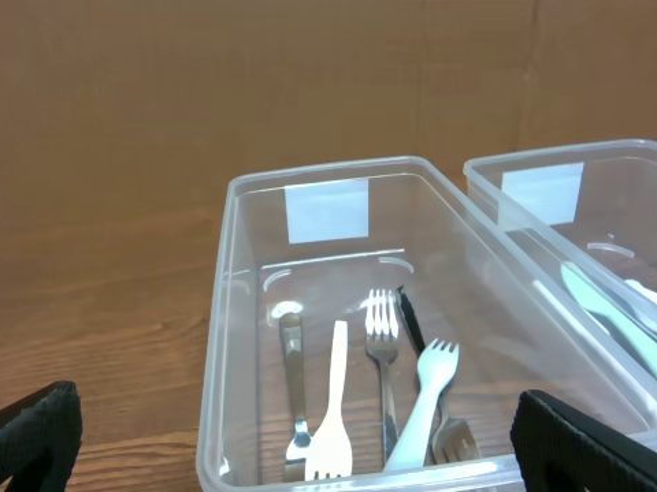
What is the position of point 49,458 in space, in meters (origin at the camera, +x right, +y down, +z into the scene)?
(-0.053, 0.041, 0.081)

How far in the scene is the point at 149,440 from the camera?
282mm

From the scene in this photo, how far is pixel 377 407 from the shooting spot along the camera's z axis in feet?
0.985

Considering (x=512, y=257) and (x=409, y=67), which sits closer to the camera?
(x=512, y=257)

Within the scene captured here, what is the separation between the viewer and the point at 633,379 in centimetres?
19.3

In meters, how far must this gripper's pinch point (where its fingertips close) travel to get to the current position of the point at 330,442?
0.197

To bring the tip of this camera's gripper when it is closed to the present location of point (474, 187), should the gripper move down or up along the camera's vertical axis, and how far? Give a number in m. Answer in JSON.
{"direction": "up", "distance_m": 0.083}

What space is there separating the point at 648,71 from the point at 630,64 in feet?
0.101

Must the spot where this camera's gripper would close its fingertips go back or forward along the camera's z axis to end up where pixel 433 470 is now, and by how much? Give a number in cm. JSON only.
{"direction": "forward", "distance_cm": 6.2}

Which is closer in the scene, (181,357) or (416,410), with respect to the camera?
(416,410)

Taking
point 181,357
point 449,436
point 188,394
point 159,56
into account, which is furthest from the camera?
point 159,56

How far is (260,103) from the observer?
55.3 cm

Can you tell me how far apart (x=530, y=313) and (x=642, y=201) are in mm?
252

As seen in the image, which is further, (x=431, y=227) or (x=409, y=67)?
(x=409, y=67)

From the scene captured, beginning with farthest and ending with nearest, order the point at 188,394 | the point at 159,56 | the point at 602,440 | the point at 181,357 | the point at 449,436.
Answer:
the point at 159,56, the point at 181,357, the point at 188,394, the point at 449,436, the point at 602,440

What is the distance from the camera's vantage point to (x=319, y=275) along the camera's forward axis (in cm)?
44.0

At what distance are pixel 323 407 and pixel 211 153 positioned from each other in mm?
386

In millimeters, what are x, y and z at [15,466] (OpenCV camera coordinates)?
(-53, 37, 71)

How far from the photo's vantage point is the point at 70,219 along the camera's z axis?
22.84 inches

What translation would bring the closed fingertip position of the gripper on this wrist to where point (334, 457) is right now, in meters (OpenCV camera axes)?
(0.010, 0.092, 0.169)

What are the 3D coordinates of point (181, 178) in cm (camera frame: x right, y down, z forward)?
(-19.7, -9.0, 58.2)

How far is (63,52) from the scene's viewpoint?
1.588 ft

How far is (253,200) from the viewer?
417 mm

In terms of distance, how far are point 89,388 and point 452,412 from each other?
263 mm

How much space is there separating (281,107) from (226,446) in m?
0.457

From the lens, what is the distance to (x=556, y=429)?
0.273 ft

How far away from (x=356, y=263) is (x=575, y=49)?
422 mm
